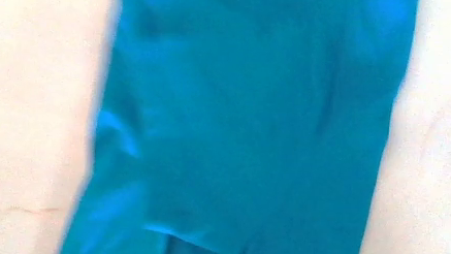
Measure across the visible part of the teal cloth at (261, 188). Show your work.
True size ≈ 23.0 cm
Edges: (94, 149), (367, 214)
Size in pixels = √((367 − 94)² + (214 − 149)²) = 281 px
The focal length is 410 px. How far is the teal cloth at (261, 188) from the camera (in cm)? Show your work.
Depth = focal length × true size ÷ size in pixels = 410 × 23.0 ÷ 281 = 33.6 cm
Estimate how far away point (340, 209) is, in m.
0.280
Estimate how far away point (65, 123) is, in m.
0.393
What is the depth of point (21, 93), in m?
0.421
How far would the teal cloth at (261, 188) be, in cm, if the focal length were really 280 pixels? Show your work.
Depth = focal length × true size ÷ size in pixels = 280 × 23.0 ÷ 281 = 22.9 cm
